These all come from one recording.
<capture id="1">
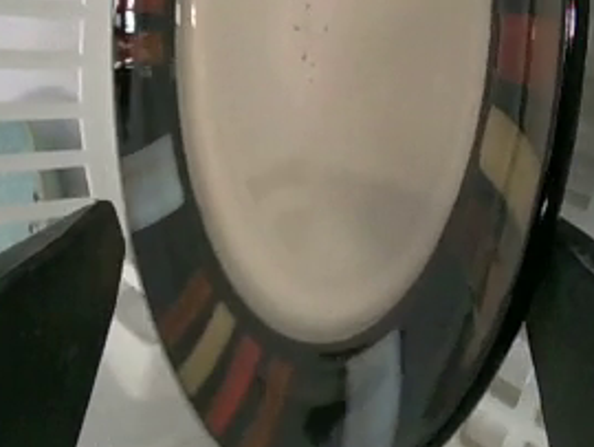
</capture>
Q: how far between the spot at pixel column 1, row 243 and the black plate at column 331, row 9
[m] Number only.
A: 0.208
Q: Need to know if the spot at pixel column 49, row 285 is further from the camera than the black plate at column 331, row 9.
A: No.
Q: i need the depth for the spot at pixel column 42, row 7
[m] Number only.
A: 0.344
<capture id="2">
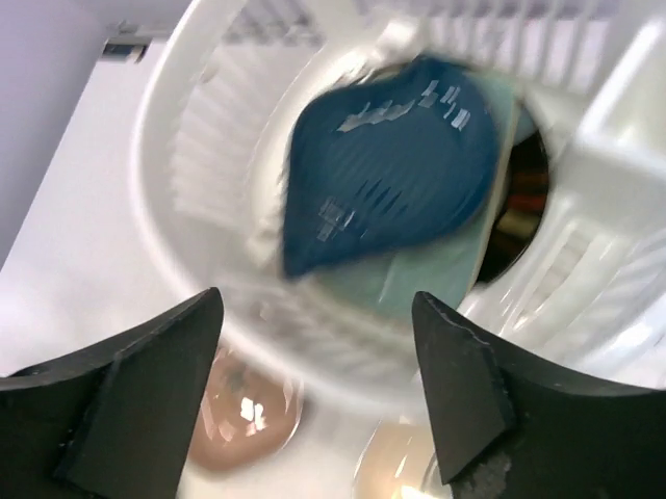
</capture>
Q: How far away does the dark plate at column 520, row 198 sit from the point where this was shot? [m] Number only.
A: 0.320
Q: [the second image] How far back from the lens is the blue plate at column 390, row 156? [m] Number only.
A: 0.310
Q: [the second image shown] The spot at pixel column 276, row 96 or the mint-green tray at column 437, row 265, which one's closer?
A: mint-green tray at column 437, row 265
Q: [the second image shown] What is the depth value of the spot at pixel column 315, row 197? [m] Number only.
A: 0.321
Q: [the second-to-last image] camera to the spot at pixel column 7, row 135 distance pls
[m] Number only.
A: 0.359
